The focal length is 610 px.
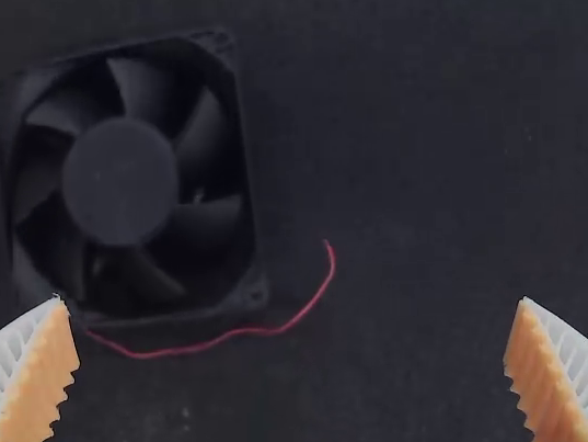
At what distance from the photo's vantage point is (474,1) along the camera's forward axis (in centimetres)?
22.7

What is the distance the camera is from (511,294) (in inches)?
9.05

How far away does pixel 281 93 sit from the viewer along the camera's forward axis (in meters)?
0.226

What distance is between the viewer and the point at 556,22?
0.749 ft

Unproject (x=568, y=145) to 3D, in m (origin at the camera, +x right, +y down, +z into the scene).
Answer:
(0.117, -0.032, 0.229)

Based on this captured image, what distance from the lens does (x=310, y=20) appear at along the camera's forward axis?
22.6 centimetres

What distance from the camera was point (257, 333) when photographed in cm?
22.8

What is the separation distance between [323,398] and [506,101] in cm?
14.0

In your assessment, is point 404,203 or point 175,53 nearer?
point 175,53

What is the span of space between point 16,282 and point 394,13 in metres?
0.180

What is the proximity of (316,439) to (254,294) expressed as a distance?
2.93 inches

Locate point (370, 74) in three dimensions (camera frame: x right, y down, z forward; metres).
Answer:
(0.030, -0.057, 0.227)

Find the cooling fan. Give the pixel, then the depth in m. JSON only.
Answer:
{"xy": [129, 184], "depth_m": 0.200}

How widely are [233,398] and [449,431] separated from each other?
0.090 m

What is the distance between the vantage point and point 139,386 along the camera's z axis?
0.228 meters

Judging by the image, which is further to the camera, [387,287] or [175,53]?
[387,287]

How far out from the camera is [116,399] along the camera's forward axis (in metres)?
0.228
